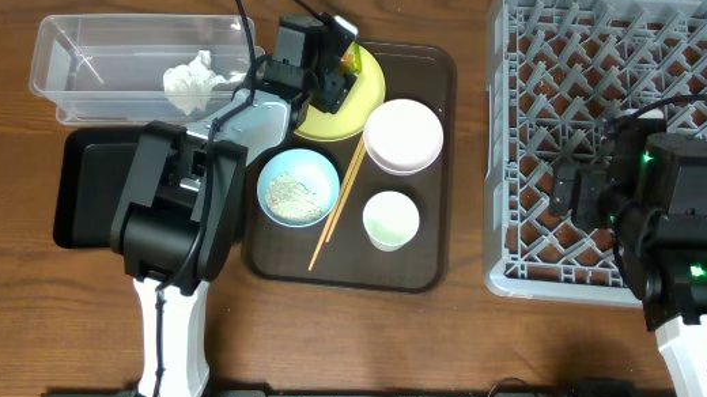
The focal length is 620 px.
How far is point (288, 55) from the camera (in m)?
0.765
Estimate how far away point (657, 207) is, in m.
0.553
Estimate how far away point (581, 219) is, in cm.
67.6
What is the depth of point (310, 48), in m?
0.782
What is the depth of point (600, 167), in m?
0.667
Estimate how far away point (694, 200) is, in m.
0.527
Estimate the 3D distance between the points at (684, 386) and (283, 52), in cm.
54.1
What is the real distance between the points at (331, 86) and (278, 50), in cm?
14.8
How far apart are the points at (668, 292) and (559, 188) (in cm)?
20.4
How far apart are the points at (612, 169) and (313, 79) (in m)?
0.393
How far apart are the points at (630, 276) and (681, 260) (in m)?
0.046
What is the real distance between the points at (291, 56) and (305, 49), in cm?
2.3
